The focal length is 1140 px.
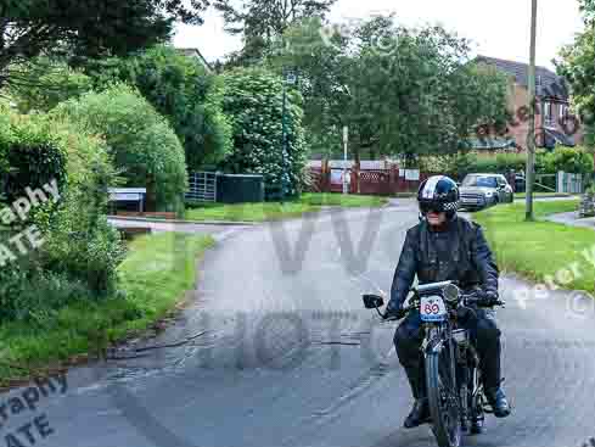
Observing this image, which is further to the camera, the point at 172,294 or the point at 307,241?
the point at 307,241

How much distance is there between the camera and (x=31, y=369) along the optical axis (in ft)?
40.0

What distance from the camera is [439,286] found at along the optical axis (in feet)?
25.9

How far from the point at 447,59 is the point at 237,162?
75.2 feet

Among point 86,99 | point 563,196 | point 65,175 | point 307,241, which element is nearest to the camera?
point 65,175

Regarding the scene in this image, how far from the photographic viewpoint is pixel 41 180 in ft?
58.9

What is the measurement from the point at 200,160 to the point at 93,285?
107 feet

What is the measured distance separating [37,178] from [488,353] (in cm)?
1109

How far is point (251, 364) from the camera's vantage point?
12.3 metres

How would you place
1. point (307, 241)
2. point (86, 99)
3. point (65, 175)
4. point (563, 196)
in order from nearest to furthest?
point (65, 175) < point (307, 241) < point (86, 99) < point (563, 196)

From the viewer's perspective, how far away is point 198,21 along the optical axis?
665 inches

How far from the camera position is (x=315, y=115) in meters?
70.7

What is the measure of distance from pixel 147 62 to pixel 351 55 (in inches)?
1031

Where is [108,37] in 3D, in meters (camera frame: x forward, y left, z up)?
(16.01, 2.65, 2.61)

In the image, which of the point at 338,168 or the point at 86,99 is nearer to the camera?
the point at 86,99

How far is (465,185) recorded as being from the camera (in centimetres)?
5333

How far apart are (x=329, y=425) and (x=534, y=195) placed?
59.1 m

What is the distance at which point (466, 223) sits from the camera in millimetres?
8531

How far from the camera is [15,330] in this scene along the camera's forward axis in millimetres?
13396

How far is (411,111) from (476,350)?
201ft

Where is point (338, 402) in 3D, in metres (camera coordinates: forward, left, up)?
(10.09, -0.37, -1.60)

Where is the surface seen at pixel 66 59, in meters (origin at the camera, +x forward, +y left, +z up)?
(17.33, 3.52, 2.50)

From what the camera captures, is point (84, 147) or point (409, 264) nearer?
point (409, 264)
